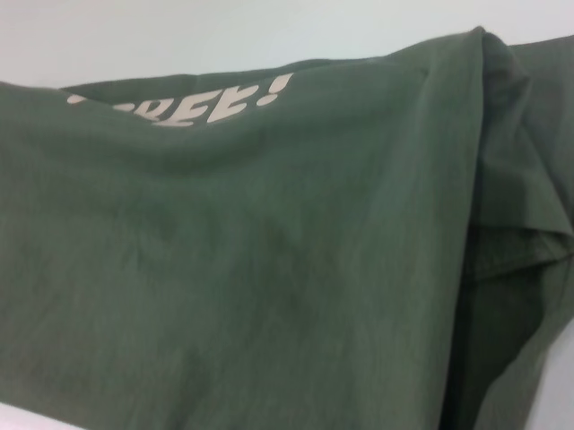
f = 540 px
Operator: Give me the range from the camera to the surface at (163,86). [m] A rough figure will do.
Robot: 0.44 m
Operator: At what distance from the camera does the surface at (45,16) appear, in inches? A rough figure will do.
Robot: 24 in
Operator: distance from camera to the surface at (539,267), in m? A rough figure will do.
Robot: 0.25 m
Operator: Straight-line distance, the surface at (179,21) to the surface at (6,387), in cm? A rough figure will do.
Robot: 34 cm
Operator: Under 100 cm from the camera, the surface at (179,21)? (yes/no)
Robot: yes
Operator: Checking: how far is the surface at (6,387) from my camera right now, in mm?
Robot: 314 mm
